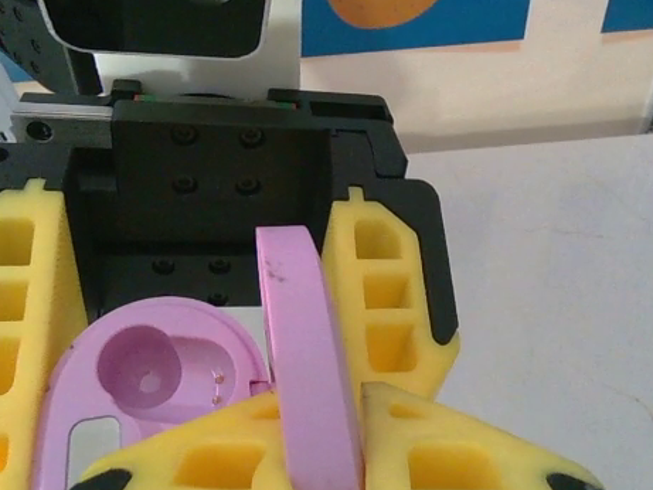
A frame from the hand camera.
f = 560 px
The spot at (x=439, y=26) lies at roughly 70.4 cm from the camera.
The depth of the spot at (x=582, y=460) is 42.3 cm.
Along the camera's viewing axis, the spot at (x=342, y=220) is 12.0 cm out.
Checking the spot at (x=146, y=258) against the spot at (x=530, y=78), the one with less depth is the spot at (x=146, y=258).
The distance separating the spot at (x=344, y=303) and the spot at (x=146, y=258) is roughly 6.2 cm.
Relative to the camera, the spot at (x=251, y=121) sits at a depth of 13.1 cm.
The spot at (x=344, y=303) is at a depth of 11.1 cm.
